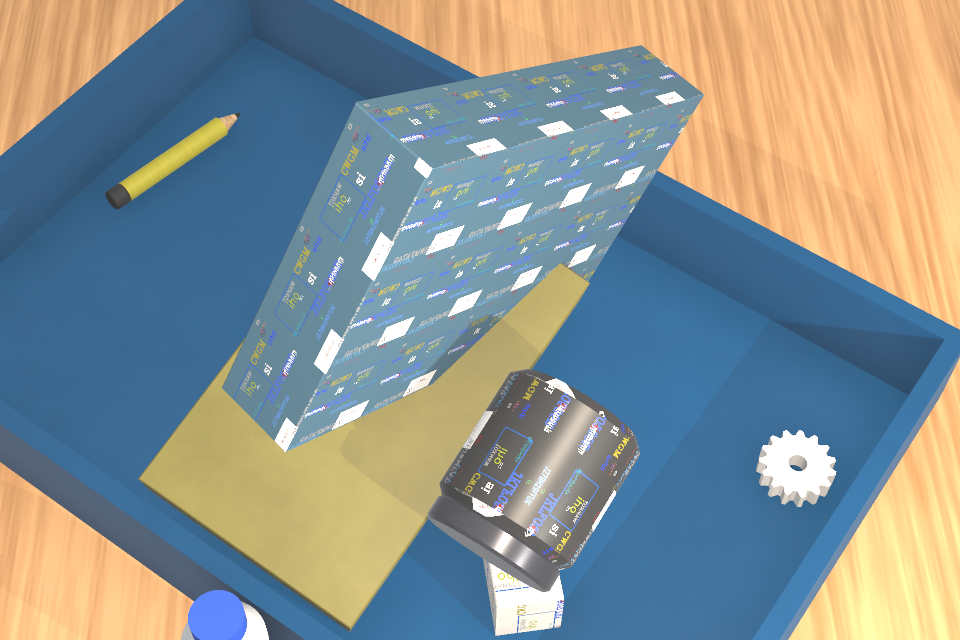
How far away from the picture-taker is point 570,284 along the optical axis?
91.1cm

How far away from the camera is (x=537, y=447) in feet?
2.650

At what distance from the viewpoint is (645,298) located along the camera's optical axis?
1.037 m

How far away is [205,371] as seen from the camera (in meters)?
0.999

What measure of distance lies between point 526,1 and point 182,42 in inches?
11.17

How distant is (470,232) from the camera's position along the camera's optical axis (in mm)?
771

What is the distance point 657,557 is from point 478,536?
17.0 cm

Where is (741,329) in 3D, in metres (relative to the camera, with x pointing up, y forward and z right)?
(-0.007, 1.023, 0.180)

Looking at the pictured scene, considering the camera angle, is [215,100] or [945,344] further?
[215,100]

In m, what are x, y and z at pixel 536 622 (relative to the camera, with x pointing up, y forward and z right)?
(-0.180, 0.887, 0.034)

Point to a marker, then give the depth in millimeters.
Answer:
[170, 161], 1086 millimeters

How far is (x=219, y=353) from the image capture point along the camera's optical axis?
1008 millimetres

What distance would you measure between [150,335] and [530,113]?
0.367m

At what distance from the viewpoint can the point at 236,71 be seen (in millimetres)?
1156

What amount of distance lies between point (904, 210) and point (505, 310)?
35.9 centimetres

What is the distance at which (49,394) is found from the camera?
98.8 cm

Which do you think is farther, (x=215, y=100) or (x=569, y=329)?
(x=215, y=100)

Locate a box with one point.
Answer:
(449, 229)
